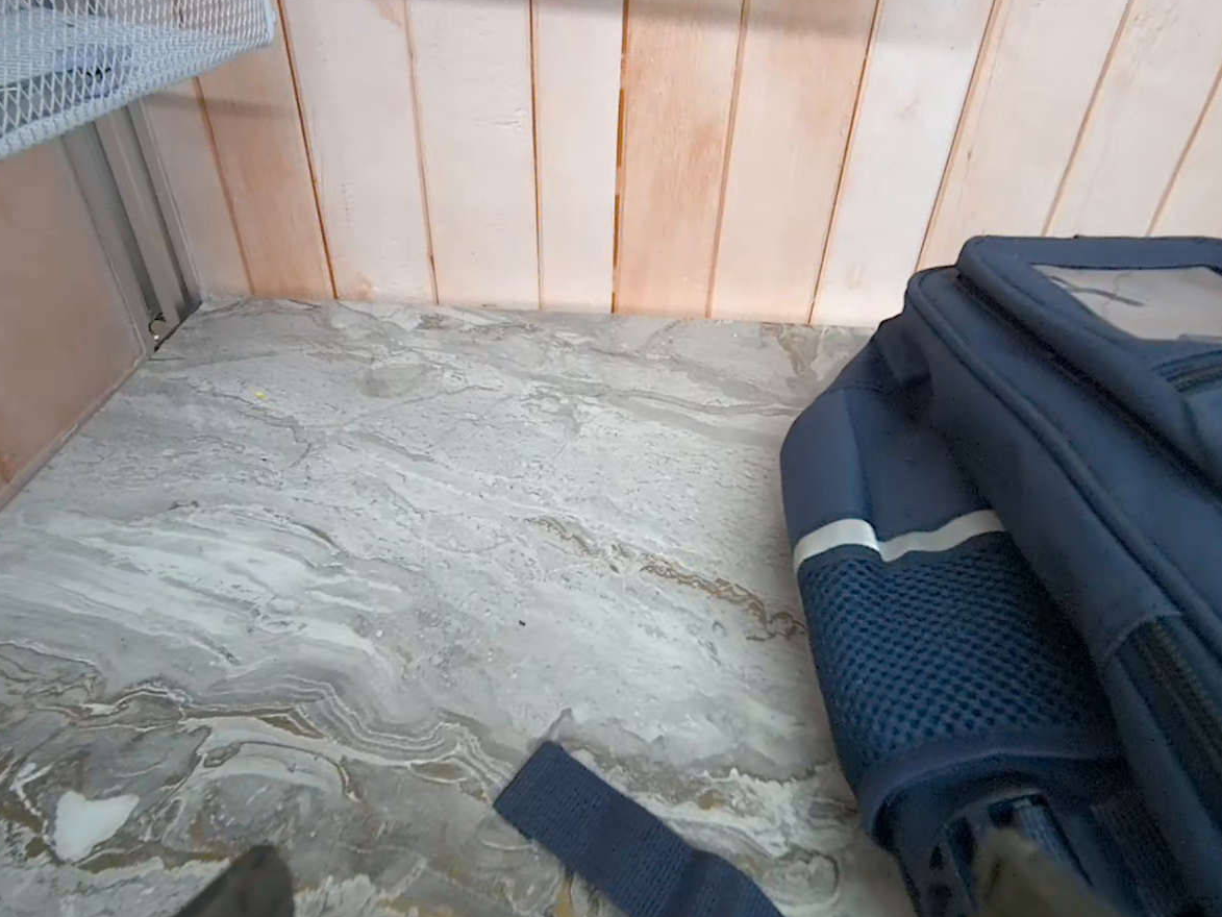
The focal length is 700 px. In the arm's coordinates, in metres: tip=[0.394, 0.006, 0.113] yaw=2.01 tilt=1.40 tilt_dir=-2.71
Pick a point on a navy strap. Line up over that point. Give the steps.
Navy strap: pixel (661, 889)
Where the gripper would land: below the picture
Offset right in the picture ≈ 0.012 m
Offset up in the picture ≈ 0.042 m
Picture right, in the arm's axes = (cos(yaw), sin(yaw)) = (cos(2.01), sin(2.01)) = (-0.425, 0.905)
Picture up, in the arm's axes = (-sin(yaw), cos(yaw)) = (-0.905, -0.425)
Move = offset right · picture right + offset up · picture up = 0.012 · (-0.425, 0.905) + 0.042 · (-0.905, -0.425) = (-0.043, -0.007) m
Goal = tip + move = (0.394, 0.006) + (-0.043, -0.007) = (0.351, -0.001) m
Distance to move = √((-0.043)² + (-0.007)²) = 0.044 m
Lined up to begin with (within 0.02 m)? 0.044 ≥ 0.02, so no
